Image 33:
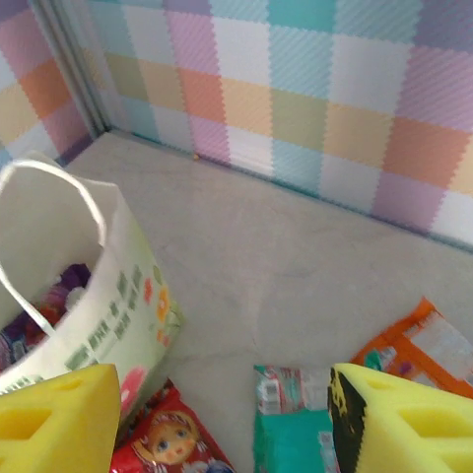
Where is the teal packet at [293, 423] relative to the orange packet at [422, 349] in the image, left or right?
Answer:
Left
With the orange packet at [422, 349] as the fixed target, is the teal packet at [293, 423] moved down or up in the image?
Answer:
Up
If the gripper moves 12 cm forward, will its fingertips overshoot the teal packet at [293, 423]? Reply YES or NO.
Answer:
NO
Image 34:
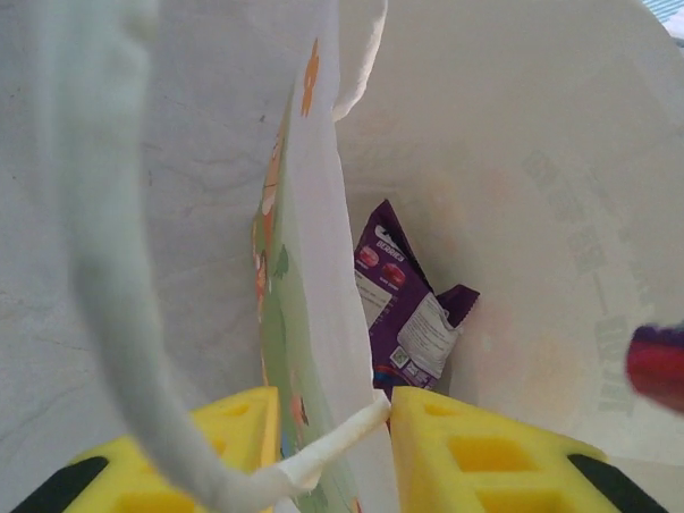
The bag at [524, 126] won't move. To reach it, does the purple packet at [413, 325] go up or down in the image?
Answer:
Up
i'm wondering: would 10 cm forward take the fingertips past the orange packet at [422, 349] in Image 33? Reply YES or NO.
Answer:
NO
